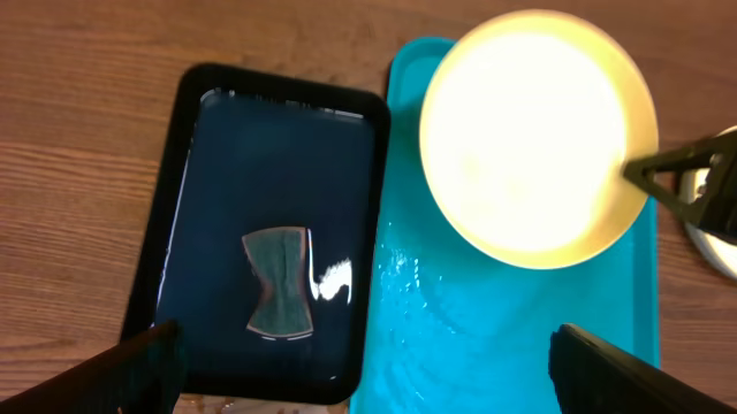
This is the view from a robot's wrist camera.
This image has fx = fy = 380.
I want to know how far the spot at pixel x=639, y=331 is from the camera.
I'd estimate 15.1 inches.
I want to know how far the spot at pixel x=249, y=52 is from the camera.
I'd estimate 14.6 inches.
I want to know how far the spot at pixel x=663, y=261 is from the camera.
I'd estimate 16.1 inches.
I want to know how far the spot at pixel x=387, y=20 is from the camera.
I'd estimate 15.9 inches.
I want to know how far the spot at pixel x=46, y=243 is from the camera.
I'd estimate 12.4 inches.
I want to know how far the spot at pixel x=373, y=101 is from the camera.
I'd estimate 13.9 inches.
